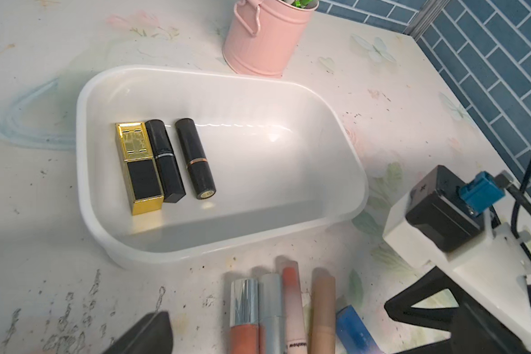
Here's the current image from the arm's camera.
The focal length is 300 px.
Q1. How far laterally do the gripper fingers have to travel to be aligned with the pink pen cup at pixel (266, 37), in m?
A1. left by 0.05 m

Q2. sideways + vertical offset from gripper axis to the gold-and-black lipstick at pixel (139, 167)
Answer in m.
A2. left by 0.14 m; down by 0.04 m

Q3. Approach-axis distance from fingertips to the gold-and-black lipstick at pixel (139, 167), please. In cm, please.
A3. roughly 16 cm

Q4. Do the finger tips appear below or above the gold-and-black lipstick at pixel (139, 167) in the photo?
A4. below

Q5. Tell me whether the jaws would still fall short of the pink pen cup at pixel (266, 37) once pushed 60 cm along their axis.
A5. no

